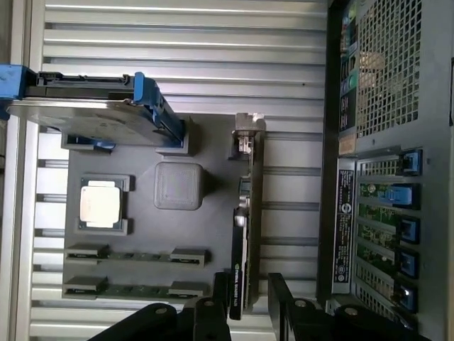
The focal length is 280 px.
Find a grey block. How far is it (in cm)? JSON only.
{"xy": [176, 184], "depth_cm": 16.9}
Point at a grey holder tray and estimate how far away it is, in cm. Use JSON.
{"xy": [213, 213], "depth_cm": 30.9}
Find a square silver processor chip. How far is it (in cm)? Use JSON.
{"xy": [100, 203], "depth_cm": 29.4}
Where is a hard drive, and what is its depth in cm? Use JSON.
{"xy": [85, 109], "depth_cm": 16.9}
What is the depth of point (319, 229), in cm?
29.9
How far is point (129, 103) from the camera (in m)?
0.165
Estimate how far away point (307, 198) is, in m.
0.314
